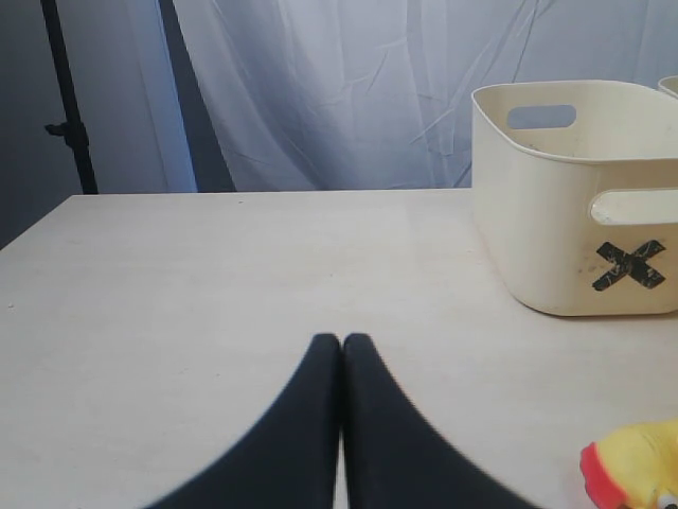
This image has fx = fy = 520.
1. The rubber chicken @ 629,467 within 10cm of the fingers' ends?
No
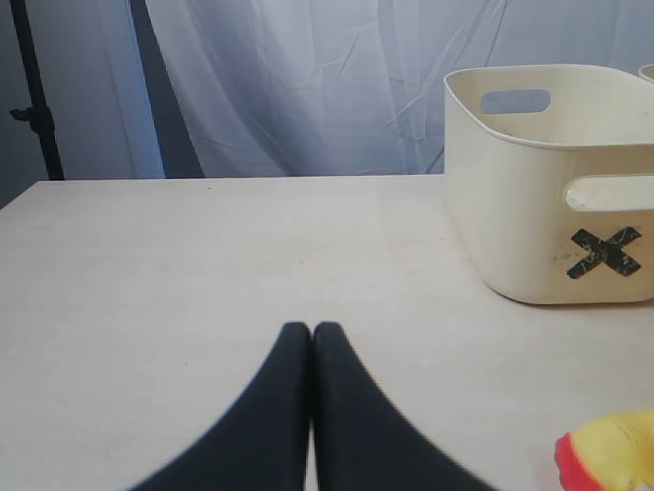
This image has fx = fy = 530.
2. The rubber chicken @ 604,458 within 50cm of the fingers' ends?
Yes
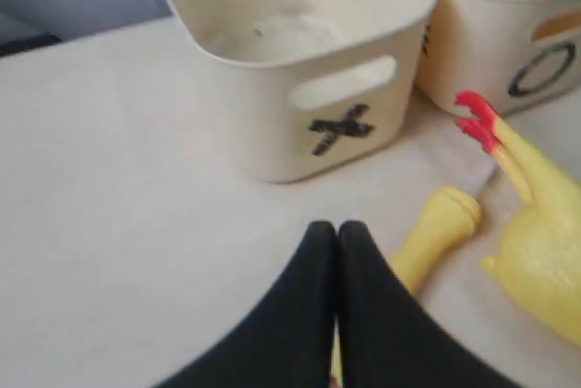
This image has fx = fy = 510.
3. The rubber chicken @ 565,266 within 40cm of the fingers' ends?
Yes
